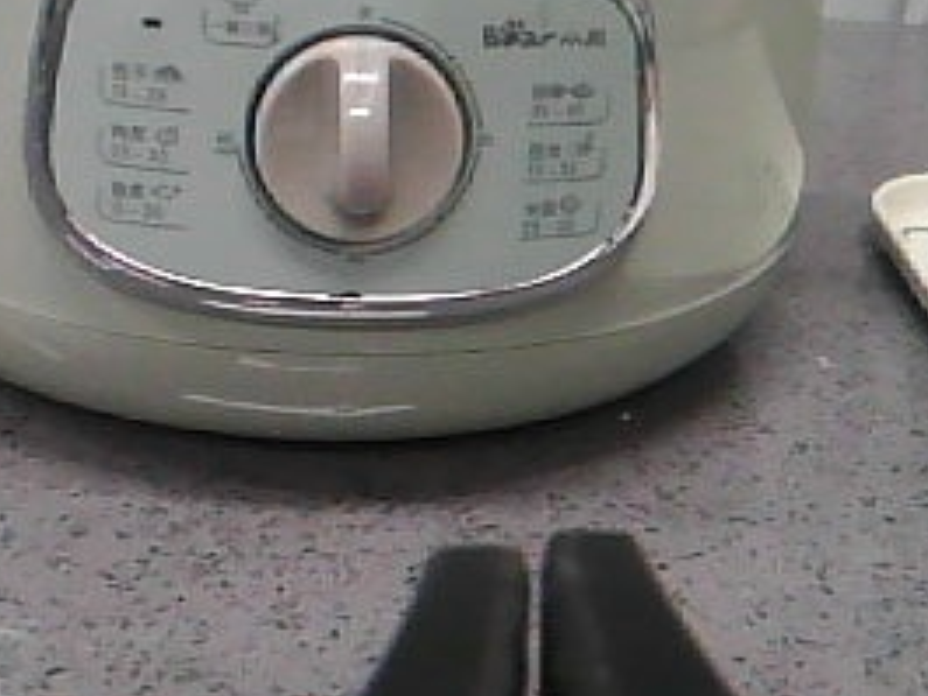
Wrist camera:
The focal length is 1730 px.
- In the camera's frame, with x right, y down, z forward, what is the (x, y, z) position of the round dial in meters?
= (-0.026, -0.018, 0.306)
